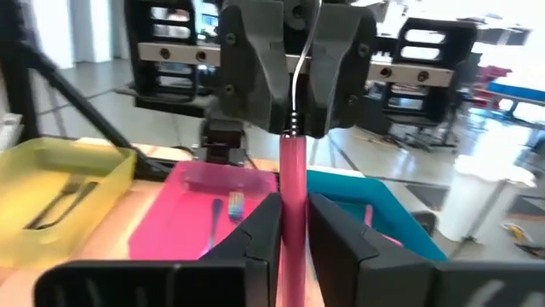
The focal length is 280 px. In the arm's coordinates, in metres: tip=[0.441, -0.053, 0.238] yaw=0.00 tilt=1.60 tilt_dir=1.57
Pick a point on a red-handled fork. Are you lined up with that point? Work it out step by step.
Red-handled fork: at (292, 196)
Where the gripper would land if lowered vertically: (297, 201)
Gap right in the picture ≈ -0.004 m
Gap up in the picture ≈ -0.009 m
Picture right, in the arm's axes = (cos(yaw), sin(yaw)) = (cos(0.00), sin(0.00)) = (1.000, 0.000)
Picture up, in the arm's axes = (-sin(yaw), cos(yaw)) = (0.000, 1.000)
Move = gap right * picture right + gap up * picture up = -0.004 * (1.000, 0.000) + (-0.009) * (0.000, 1.000) = (-0.004, -0.009) m
Goal = tip + move = (0.441, -0.053) + (-0.004, -0.009) = (0.437, -0.062) m
Distance to move = sqrt((-0.004)^2 + (-0.009)^2) = 0.010 m
Lined up (within 0.02 m)? 0.010 < 0.02, so yes
